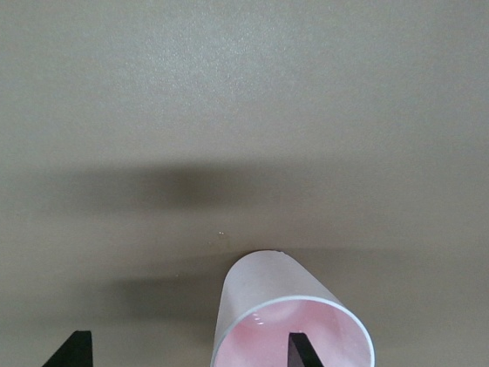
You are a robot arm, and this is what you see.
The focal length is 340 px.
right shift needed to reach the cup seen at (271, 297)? Yes.
